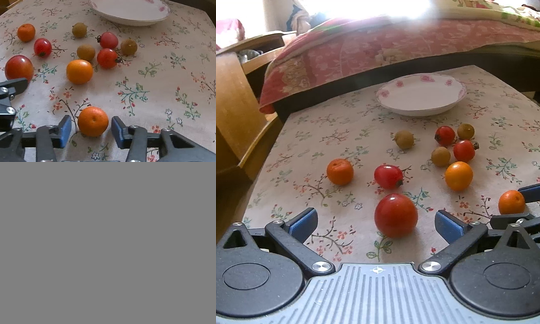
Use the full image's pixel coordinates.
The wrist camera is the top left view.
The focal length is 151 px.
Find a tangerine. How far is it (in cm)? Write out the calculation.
Pixel: (93, 121)
Edges: (77, 119), (108, 124)
Size in the image = sqrt((108 - 77)^2 + (124 - 119)^2) = 31 px
Physical size ≈ 3.2 cm
Distance from the camera = focal length * physical size / size in the image = 151 * 3.2 / 31 = 15.6 cm
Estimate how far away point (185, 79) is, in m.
0.199
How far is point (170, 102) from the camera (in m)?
0.178
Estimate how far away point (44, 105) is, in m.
0.185
